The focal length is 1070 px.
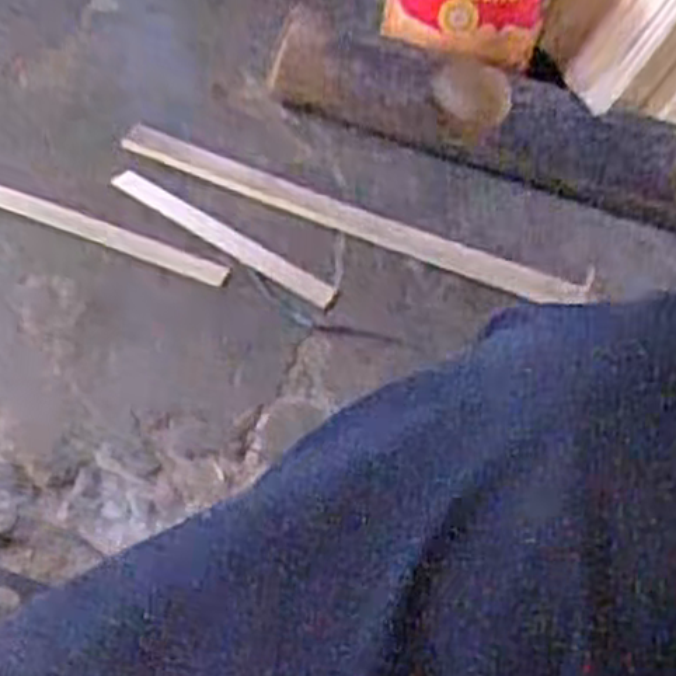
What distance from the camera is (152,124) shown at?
3.213 ft

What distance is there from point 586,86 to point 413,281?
0.901ft

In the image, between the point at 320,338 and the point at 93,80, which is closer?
the point at 320,338

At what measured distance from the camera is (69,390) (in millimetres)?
768

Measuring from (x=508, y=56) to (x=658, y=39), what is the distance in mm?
128

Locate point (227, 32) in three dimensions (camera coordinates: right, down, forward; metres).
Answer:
(-0.101, -0.268, 1.018)

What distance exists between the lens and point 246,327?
83.4 cm

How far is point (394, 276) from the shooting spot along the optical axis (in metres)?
0.90

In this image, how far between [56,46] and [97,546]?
0.55 meters

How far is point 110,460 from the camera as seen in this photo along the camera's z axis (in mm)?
727

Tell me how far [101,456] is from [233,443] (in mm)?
92

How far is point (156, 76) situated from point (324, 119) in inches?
6.12

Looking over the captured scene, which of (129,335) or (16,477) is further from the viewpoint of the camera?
(129,335)

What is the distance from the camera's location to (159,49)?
1011mm

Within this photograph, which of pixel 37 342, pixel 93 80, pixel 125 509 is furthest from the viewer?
pixel 93 80

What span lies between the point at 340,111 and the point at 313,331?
242 mm

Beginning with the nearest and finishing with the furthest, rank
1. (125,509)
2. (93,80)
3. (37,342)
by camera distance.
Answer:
1. (125,509)
2. (37,342)
3. (93,80)

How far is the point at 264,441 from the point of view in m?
0.74

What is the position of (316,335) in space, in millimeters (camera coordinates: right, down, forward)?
(-18, 0, 836)

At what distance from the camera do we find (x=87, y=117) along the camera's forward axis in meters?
0.99

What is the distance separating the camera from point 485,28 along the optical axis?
1.00 metres

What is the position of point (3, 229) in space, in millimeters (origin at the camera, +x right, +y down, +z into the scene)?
(-273, -87, 884)

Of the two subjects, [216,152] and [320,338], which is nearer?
[320,338]
